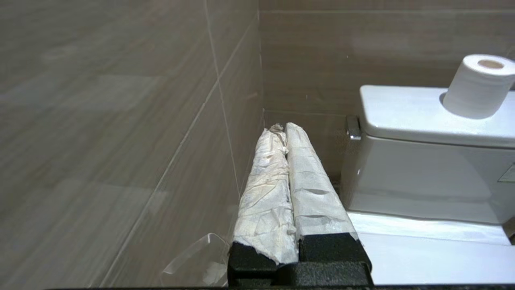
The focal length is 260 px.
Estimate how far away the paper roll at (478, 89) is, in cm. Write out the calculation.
Real span ≈ 13.4 cm
Opposite edges: (464, 117), (497, 56)
Span in the image = sqrt((497 - 464)^2 + (117 - 56)^2) = 69 px
Distance = focal length * real span / span in the image = 260 * 13.4 / 69 = 50.5 cm
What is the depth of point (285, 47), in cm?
71.9
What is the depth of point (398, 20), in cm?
63.7
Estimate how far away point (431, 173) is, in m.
0.594
